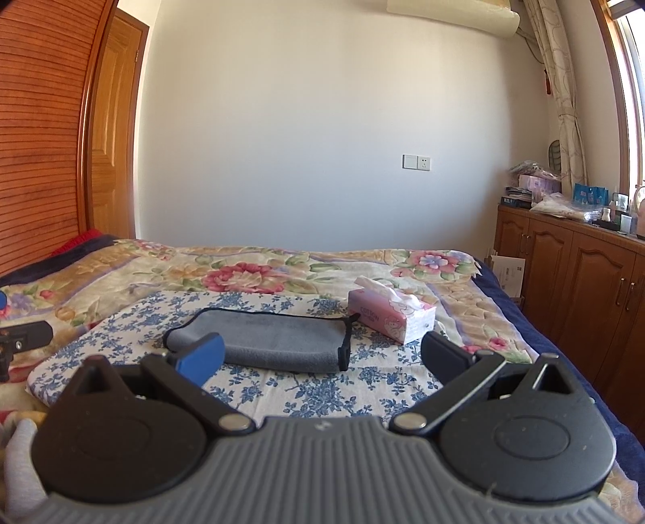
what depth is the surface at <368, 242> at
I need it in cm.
About 183.7 centimeters from the camera.

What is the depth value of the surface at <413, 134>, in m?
About 1.633 meters from the camera.

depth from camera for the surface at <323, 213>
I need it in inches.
The depth is 71.4 inches.

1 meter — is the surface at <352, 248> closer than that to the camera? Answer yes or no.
no

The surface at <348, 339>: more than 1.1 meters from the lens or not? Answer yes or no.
no

